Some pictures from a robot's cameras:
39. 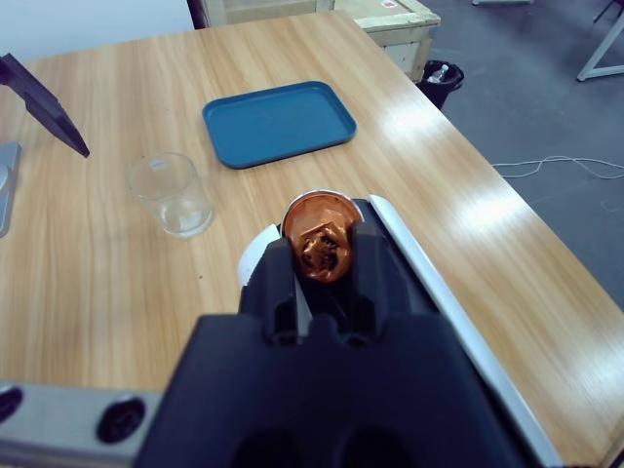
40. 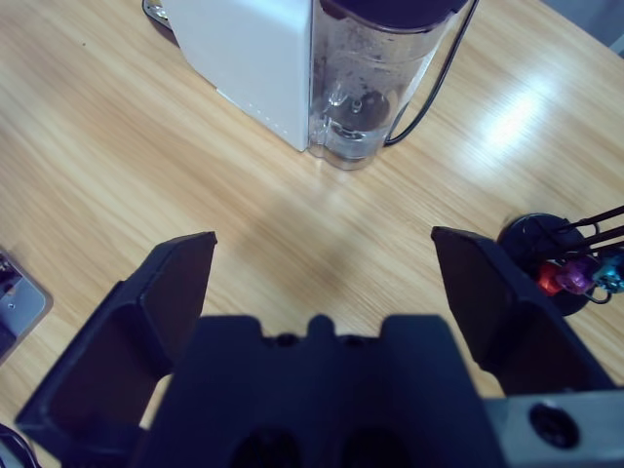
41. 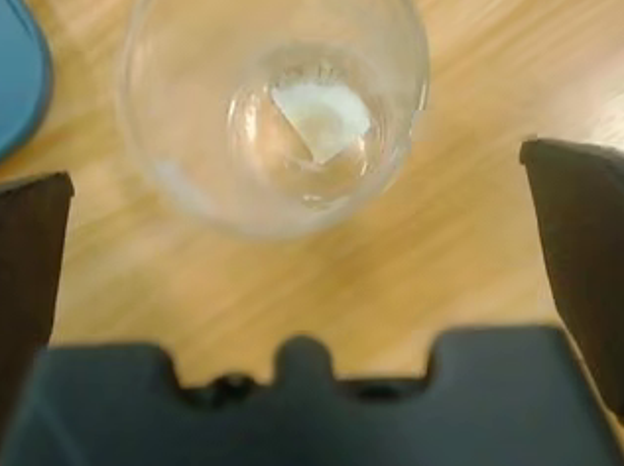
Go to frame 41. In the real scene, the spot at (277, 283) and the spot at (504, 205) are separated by 3 inches, point to point.
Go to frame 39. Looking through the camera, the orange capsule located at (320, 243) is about 4 inches away.
